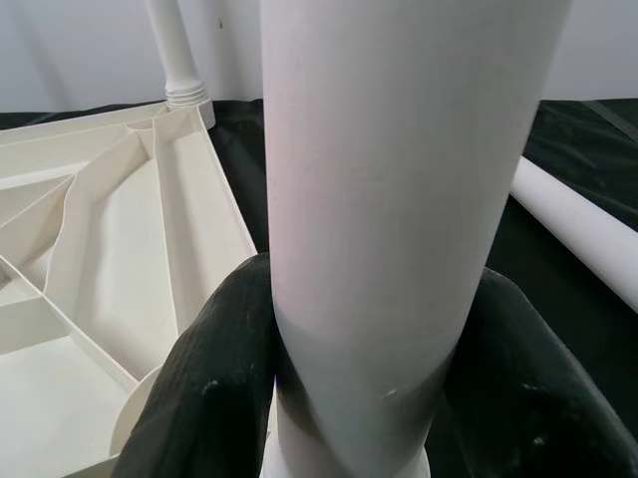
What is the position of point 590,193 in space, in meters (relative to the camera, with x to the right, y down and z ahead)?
(0.223, -0.033, 0.328)

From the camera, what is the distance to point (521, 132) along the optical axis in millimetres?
53

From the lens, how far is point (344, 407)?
0.07 m

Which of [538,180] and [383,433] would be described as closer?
[383,433]

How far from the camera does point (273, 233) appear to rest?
6.0 centimetres

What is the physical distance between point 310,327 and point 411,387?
0.02 meters

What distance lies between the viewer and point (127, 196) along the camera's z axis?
0.36 meters

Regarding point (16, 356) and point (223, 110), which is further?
point (223, 110)

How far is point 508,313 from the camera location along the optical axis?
6.3 centimetres

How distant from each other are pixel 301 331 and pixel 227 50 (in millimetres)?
590

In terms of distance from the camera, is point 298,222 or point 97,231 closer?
point 298,222

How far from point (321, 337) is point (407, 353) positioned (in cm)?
1.3

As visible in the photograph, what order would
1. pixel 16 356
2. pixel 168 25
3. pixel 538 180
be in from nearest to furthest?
pixel 16 356 < pixel 538 180 < pixel 168 25

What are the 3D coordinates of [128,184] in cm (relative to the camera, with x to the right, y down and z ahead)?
(-18.1, -4.7, 38.4)

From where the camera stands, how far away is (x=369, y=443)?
0.07 meters

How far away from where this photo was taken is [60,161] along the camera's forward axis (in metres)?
0.41

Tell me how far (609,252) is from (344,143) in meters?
0.26

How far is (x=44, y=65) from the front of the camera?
0.59 meters

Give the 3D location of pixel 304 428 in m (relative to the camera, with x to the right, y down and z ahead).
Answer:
(-0.002, 0.035, 0.072)

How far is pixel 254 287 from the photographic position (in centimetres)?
6.8

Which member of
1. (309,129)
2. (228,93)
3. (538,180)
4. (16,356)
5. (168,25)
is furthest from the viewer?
(228,93)

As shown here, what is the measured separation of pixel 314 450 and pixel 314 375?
0.061ft

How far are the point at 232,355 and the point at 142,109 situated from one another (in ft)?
1.65
